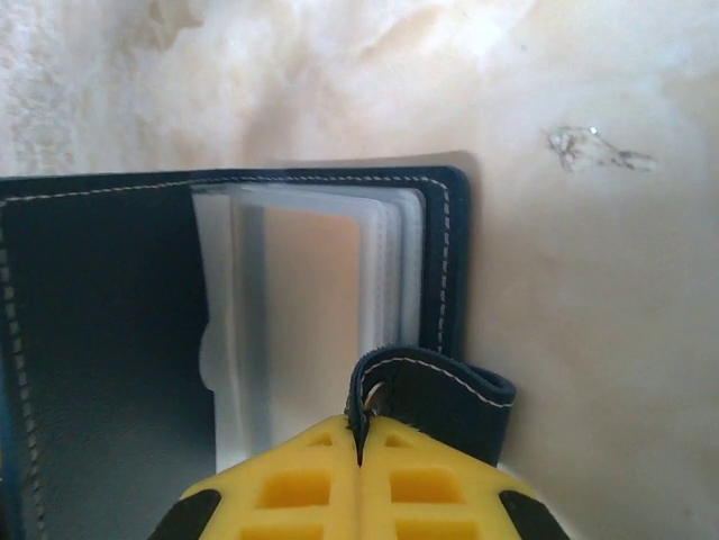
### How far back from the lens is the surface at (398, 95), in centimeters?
9.7 centimeters

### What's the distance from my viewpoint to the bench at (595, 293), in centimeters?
7.4 centimeters

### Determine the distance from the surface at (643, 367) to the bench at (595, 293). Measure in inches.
0.5 inches

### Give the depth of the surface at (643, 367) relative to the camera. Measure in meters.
0.071 meters

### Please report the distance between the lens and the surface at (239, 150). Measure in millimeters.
145 millimeters

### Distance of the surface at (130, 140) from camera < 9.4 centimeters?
no

